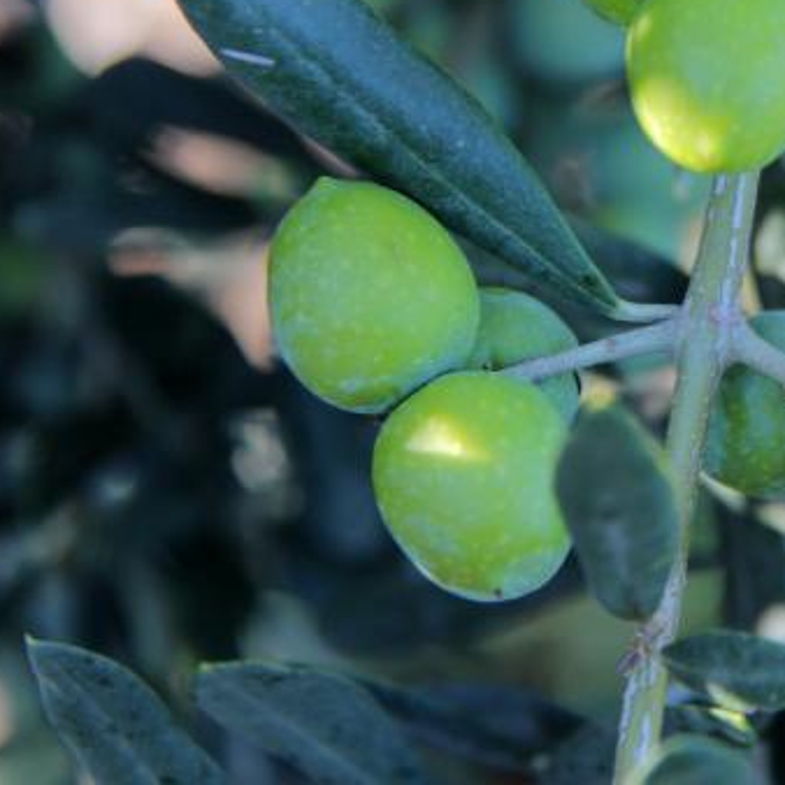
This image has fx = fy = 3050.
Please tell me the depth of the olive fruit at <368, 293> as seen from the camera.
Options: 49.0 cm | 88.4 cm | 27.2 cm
27.2 cm
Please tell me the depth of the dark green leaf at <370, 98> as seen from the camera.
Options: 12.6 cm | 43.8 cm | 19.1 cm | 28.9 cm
28.9 cm
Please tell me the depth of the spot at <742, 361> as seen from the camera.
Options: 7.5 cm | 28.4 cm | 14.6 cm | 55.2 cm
28.4 cm
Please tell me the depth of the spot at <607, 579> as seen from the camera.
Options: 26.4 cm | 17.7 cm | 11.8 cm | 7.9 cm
26.4 cm
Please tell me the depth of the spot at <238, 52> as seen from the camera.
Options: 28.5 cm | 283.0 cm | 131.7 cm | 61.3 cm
28.5 cm
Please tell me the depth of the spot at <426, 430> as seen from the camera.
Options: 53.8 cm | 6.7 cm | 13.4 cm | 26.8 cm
26.8 cm
